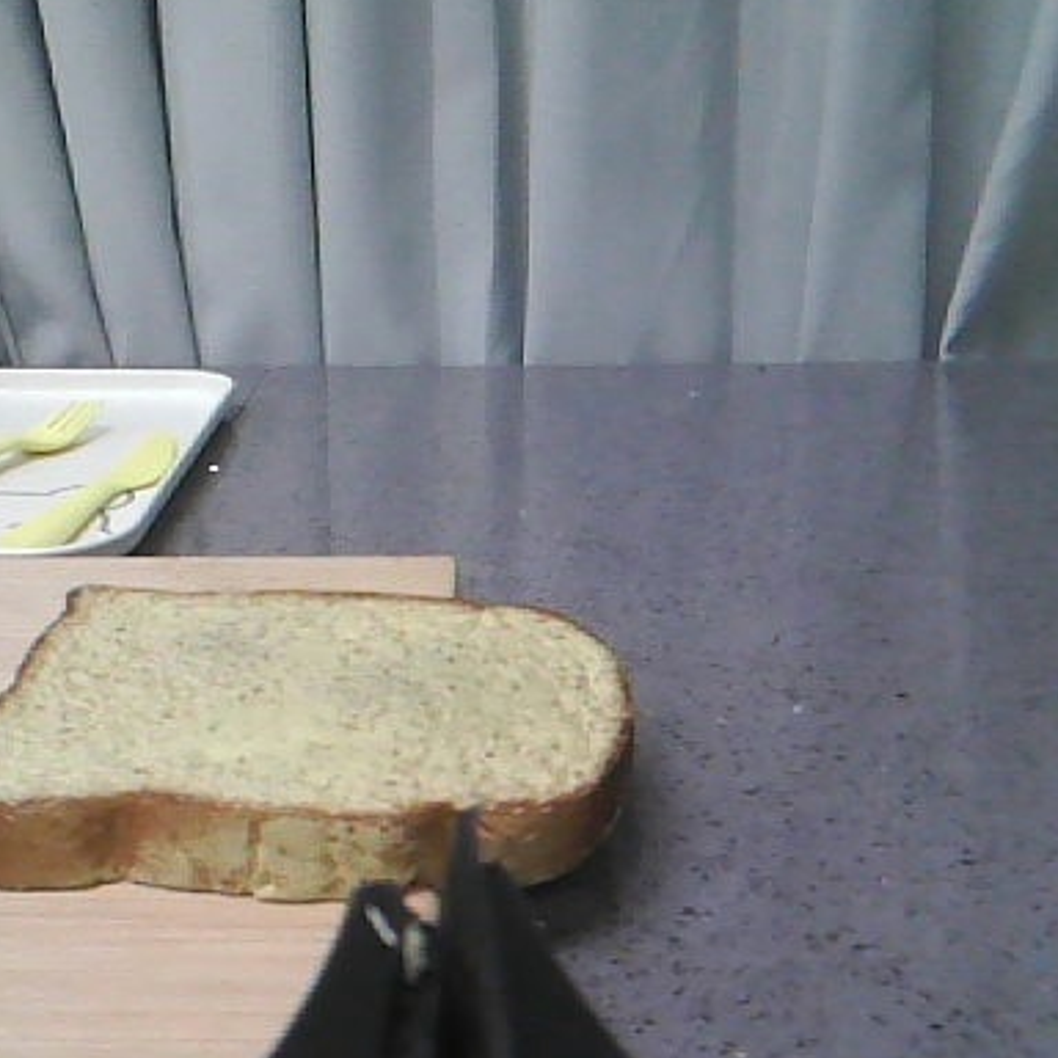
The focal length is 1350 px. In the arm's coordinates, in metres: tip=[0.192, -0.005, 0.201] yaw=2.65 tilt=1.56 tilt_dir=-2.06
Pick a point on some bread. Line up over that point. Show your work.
Bread: at (274, 745)
Where the gripper would land: below the picture
Offset right in the picture ≈ -0.036 m
Offset up in the picture ≈ 0.154 m
Picture right, in the arm's axes = (cos(yaw), sin(yaw)) = (cos(2.65), sin(2.65)) = (-0.882, 0.472)
Picture up, in the arm's axes = (-sin(yaw), cos(yaw)) = (-0.472, -0.882)
Move = offset right × picture right + offset up × picture up = -0.036 × (-0.882, 0.472) + 0.154 × (-0.472, -0.882) = (-0.041, -0.153) m
Goal = tip + move = (0.192, -0.005) + (-0.041, -0.153) = (0.151, -0.158) m
Length of the move = √((-0.041)² + (-0.153)²) = 0.158 m
Lined up before moving (within 0.02 m)? 0.158 ≥ 0.02, so no
